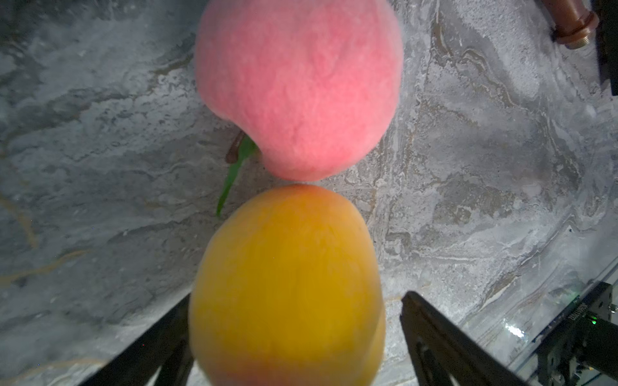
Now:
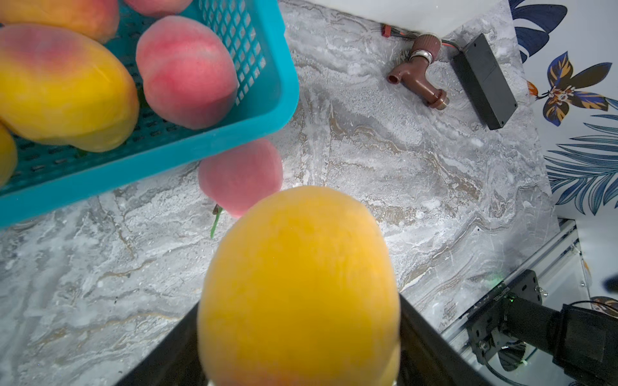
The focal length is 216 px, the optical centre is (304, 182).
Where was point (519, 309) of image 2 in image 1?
[605, 335]
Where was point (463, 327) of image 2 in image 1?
[535, 353]
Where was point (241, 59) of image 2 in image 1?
out of view
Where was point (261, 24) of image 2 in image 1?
out of view
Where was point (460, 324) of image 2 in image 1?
[532, 348]
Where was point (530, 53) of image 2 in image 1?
out of view
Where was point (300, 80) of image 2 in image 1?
out of view
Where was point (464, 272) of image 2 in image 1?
[547, 284]
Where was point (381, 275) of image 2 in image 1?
moved
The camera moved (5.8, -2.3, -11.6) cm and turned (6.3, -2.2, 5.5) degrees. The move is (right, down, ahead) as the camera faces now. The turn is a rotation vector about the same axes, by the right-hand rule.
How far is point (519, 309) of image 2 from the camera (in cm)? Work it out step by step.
In image 1: (605, 335)
Lens distortion: small, but non-square pixels can throw off triangulation
Estimated depth ≈ 36.3 cm
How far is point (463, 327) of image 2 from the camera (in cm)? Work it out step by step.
In image 1: (535, 353)
Lens distortion: small, but non-square pixels can throw off triangulation
Estimated depth ≈ 35.5 cm
